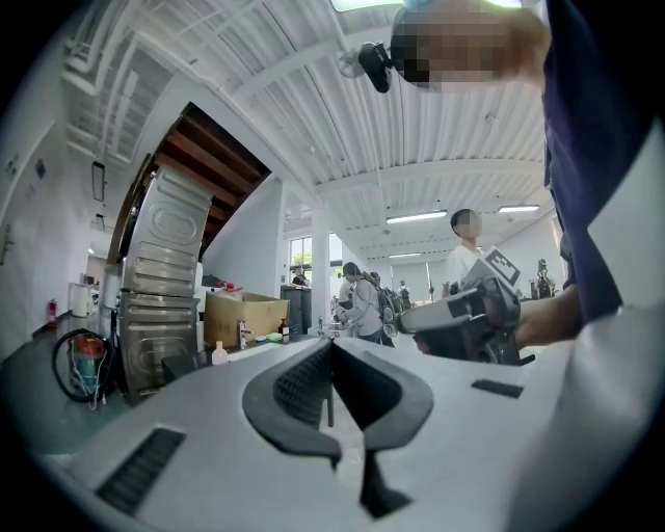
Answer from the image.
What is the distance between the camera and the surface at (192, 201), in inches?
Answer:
The surface at (192, 201) sits about 34.2 in away.
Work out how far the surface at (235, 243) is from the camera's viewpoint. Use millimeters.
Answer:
Roughly 2010 mm from the viewpoint.
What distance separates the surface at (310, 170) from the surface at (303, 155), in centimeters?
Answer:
Looks like 30.5 cm.
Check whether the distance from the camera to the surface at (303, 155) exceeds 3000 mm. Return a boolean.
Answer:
False
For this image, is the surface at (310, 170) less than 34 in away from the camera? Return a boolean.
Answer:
False
